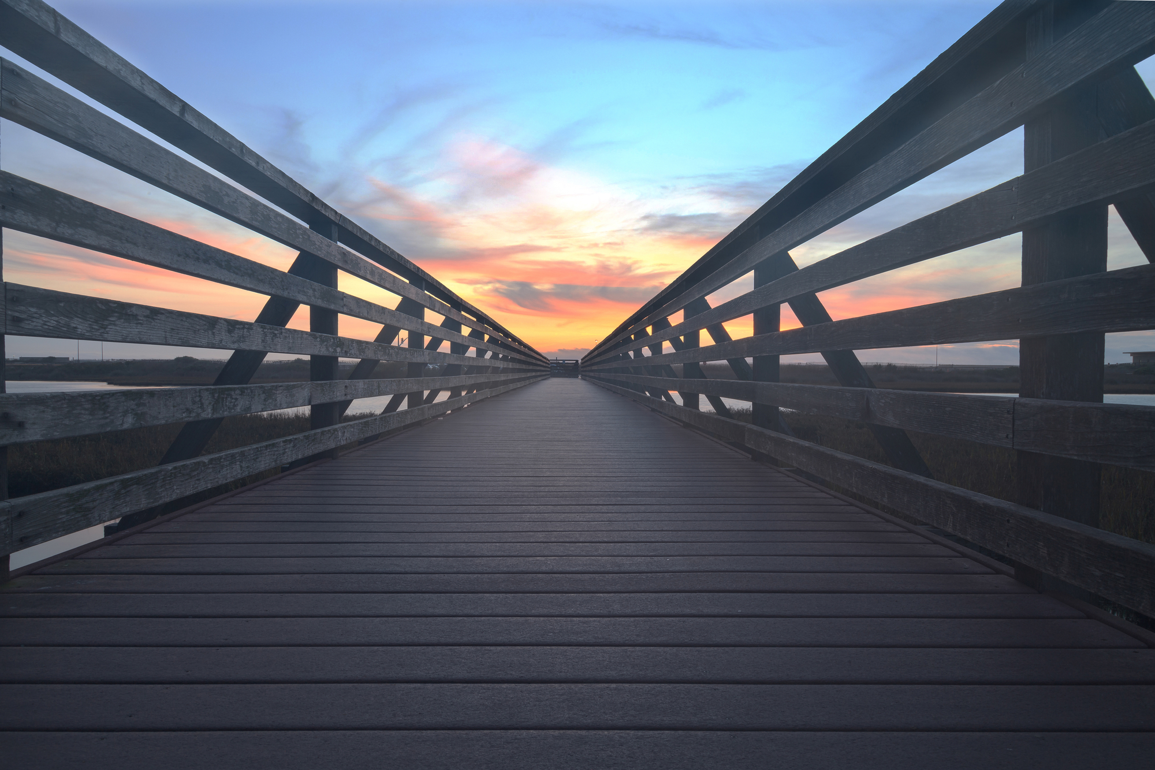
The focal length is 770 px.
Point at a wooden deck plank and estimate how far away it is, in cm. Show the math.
Pixel: (552, 563)
Edges: (39, 570), (988, 570)
Span in the image = 988 - 39 = 949 px
True span ≈ 271.0 cm
Distance = focal length × true span / span in the image = 770 × 271.0 / 949 = 219.9 cm
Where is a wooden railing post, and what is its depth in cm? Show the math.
Pixel: (323, 326)
Edges: (323, 220), (323, 458)
Span in the image = 458 - 220 = 238 px
True span ≈ 110.1 cm
Distance = focal length × true span / span in the image = 770 × 110.1 / 238 = 356.2 cm
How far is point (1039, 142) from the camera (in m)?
1.924
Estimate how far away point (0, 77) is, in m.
1.878
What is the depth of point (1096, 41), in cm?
176.7
